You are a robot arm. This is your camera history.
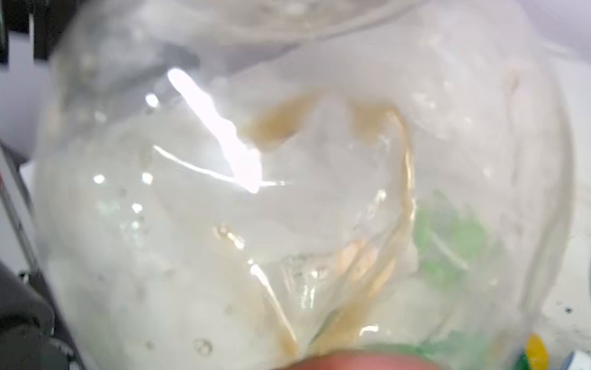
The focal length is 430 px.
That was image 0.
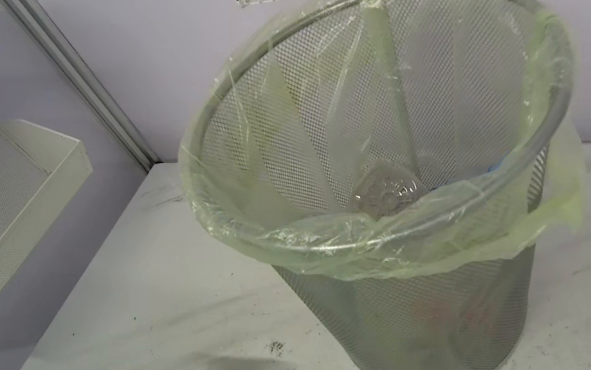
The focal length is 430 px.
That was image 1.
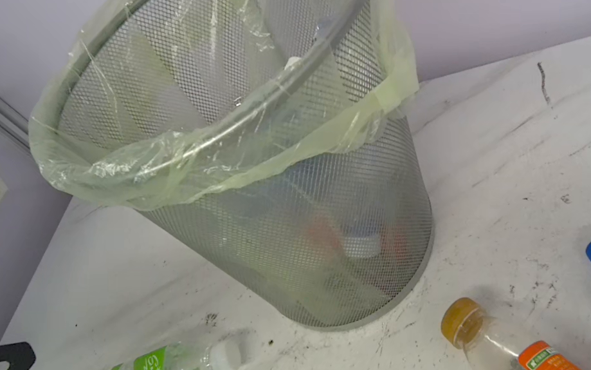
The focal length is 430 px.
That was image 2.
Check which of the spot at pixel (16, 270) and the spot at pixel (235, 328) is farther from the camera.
the spot at pixel (16, 270)
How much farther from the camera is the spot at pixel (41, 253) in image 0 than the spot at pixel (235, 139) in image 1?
0.105 meters
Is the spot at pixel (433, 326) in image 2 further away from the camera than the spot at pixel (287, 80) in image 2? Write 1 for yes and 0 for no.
1
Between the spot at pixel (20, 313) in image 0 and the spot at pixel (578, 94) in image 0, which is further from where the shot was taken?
the spot at pixel (578, 94) in image 0
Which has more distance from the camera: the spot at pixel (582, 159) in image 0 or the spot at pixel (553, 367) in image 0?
the spot at pixel (582, 159) in image 0
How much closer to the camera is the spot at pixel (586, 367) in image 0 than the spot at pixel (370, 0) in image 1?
0.072 meters
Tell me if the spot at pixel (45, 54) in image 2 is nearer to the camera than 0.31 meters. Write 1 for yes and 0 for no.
0
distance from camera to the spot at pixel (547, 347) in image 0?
about 0.365 meters
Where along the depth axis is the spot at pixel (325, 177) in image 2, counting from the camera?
about 0.288 meters
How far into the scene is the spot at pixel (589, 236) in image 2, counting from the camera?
about 0.376 meters
